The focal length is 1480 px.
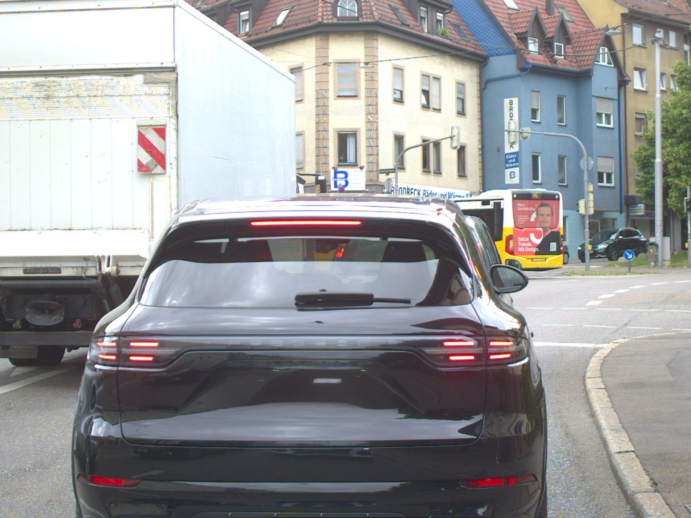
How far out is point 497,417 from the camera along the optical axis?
5591mm

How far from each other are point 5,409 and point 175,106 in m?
3.04

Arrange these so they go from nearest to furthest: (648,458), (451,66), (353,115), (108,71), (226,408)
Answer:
1. (226,408)
2. (648,458)
3. (108,71)
4. (353,115)
5. (451,66)

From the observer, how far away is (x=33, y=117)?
1334cm

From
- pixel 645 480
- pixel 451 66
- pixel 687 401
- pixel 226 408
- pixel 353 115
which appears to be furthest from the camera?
pixel 451 66

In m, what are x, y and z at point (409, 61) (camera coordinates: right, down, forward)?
(3.07, -9.45, 71.03)

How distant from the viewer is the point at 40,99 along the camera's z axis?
13297 millimetres

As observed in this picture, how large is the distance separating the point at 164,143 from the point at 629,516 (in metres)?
6.56

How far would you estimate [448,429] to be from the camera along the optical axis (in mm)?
5519

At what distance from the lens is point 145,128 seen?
520 inches

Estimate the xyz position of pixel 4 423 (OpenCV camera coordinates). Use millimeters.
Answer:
(-2638, 1264, 11452)

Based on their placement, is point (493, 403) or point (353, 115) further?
point (353, 115)

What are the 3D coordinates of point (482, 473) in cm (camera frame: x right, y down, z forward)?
(51, 80, 557)

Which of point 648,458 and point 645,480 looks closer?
point 645,480

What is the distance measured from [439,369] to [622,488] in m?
3.42

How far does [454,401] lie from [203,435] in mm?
1006

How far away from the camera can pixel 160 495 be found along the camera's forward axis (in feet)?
18.3

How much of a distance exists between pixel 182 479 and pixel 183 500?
0.10 m

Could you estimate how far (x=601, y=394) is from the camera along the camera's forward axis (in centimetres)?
1254

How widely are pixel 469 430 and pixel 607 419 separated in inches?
233

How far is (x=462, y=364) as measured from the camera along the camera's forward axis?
18.5 ft

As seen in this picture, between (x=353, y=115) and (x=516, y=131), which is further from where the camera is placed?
(x=516, y=131)

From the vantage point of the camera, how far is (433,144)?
239ft
